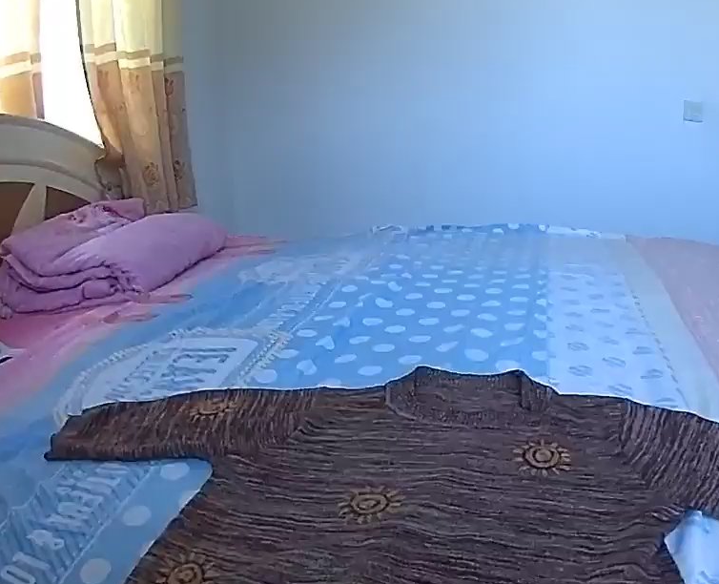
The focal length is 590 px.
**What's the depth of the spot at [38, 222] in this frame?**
The camera is 1.50 metres from the spot at [38, 222].

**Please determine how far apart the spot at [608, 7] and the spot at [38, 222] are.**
It's about 2.23 metres.

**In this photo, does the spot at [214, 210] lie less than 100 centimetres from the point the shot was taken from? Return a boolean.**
False

